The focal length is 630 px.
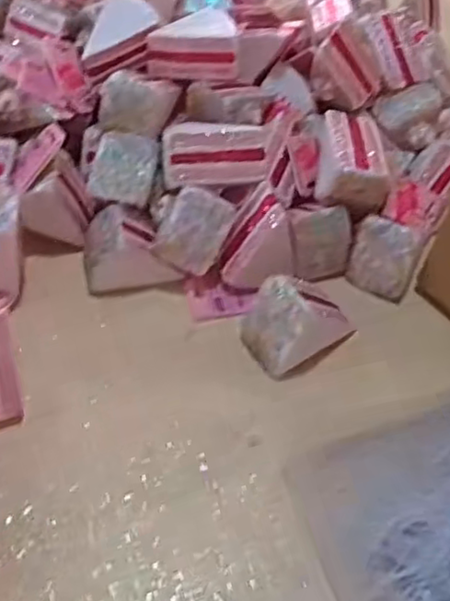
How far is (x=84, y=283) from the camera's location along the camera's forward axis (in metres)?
0.566

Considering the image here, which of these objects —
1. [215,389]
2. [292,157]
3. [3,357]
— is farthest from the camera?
[292,157]

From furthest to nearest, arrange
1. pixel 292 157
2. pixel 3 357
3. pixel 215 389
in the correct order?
pixel 292 157 → pixel 215 389 → pixel 3 357

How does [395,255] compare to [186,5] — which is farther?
[186,5]

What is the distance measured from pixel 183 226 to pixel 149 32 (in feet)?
0.652

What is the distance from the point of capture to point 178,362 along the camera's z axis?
546mm

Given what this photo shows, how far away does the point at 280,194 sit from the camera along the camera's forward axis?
1.947 feet

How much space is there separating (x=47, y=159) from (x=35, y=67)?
4.35 inches

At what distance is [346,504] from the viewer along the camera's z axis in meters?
0.463

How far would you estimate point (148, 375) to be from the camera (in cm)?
54.5

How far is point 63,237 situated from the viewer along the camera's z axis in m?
0.574

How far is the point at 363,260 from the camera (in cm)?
57.7

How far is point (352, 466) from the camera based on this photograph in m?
0.480

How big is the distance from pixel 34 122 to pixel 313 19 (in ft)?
1.297

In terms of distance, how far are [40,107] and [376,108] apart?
0.367 metres

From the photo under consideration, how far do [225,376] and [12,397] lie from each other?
163 mm

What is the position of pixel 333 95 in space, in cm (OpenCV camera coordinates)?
(11.5, -21.6, 64.1)

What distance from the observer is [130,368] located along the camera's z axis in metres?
0.546

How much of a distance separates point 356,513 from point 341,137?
30.6 cm

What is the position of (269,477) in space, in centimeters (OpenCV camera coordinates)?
(3.2, 12.2, 48.6)

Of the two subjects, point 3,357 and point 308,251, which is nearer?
point 3,357

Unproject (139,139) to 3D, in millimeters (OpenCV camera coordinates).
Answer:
(-77, -143, 551)

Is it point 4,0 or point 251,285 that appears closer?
point 251,285
